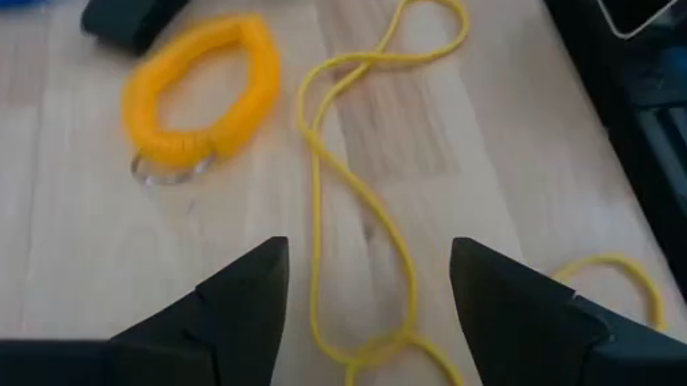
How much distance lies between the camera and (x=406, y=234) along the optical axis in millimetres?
132

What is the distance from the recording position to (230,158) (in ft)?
0.440

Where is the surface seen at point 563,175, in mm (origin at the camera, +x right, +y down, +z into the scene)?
(73, -6, 146)

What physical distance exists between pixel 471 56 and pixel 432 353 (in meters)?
0.105

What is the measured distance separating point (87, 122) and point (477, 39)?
0.140 metres

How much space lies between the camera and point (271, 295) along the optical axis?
0.086 metres

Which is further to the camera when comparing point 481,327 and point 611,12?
point 611,12

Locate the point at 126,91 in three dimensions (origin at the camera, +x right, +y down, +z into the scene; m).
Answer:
(-0.068, -0.032, 0.132)

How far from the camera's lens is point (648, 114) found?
156 mm

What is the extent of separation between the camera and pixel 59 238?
0.120 meters

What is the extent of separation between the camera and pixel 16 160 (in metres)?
0.126

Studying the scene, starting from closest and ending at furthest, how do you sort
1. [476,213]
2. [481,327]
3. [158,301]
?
[481,327]
[158,301]
[476,213]

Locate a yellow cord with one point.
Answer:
(358, 191)

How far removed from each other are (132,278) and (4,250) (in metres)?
0.037

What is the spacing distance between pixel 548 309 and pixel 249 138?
0.097 meters

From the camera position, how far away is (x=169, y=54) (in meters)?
0.139

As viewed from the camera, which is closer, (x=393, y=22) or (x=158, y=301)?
(x=158, y=301)

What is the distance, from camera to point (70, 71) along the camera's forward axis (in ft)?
0.457
